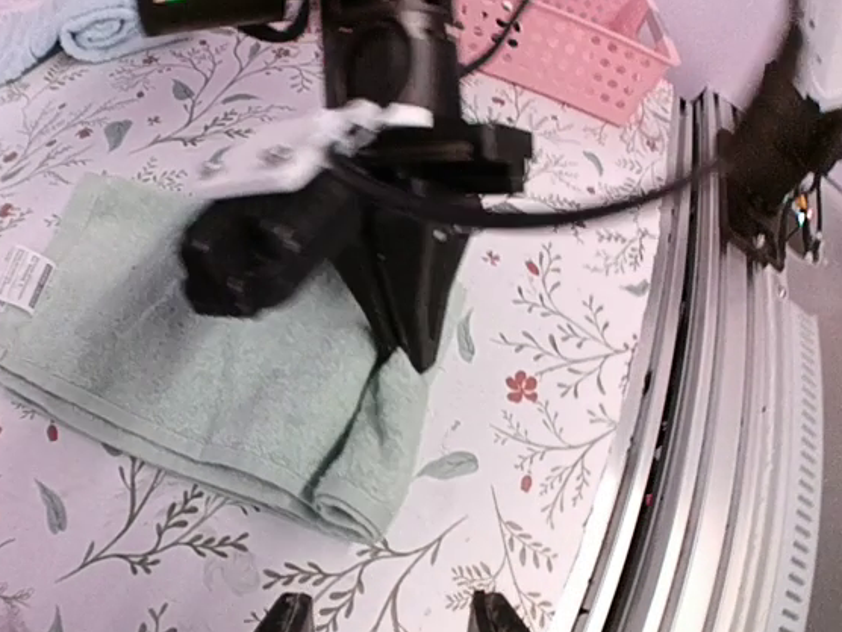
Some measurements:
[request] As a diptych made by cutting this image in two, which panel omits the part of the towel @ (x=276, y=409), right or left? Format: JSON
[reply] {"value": "right"}
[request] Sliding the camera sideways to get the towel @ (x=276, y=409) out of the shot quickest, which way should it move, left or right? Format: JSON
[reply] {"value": "right"}
